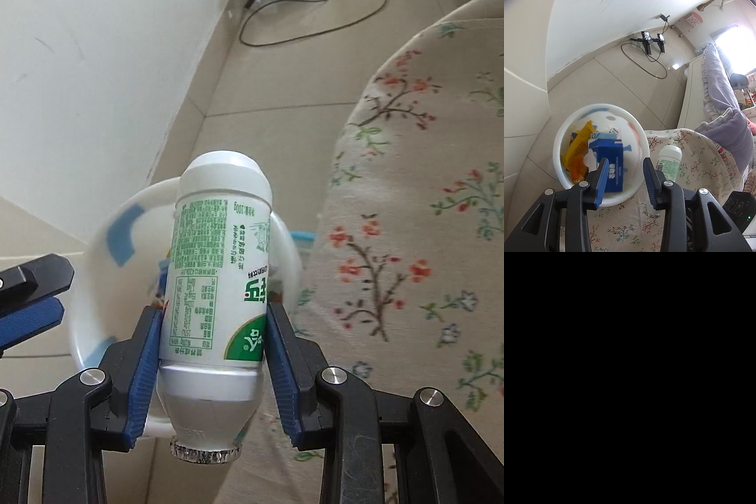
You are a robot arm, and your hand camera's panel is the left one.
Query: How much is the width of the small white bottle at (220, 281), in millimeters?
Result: Somewhere near 33 mm.
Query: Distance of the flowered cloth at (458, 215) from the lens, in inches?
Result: Estimated at 4.9 in.
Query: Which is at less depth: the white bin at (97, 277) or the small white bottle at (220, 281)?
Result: That would be the small white bottle.
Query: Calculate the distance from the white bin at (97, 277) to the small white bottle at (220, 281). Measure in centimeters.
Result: Straight line: 19.4 cm.
